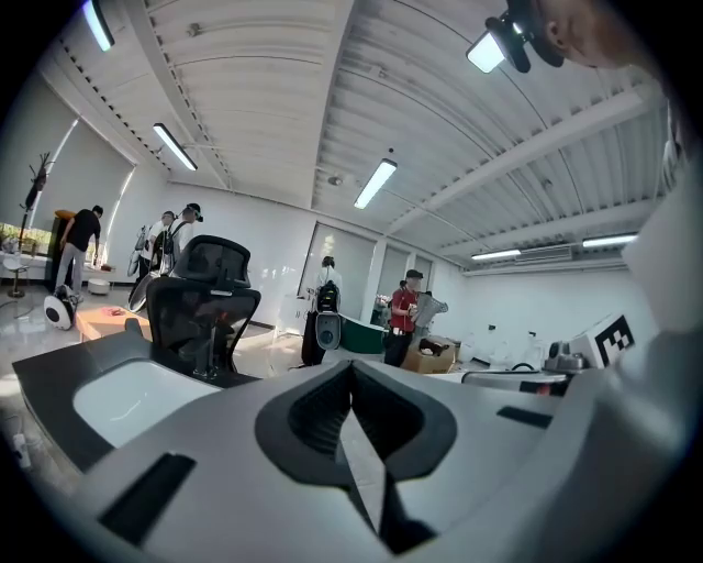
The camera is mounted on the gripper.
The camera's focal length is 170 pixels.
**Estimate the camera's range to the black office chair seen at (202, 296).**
0.487 m.

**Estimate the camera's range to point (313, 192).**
2.919 m.

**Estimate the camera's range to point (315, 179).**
2.580 m.

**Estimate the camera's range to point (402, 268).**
4.328 m.

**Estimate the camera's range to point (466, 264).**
4.551 m.

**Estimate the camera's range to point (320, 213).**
3.680 m.

